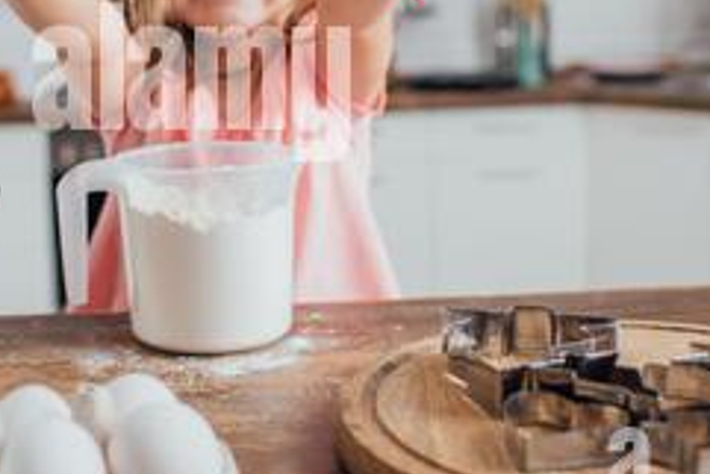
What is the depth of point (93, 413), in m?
0.512
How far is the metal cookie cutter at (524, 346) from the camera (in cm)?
64.3
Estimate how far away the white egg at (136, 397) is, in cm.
52.4
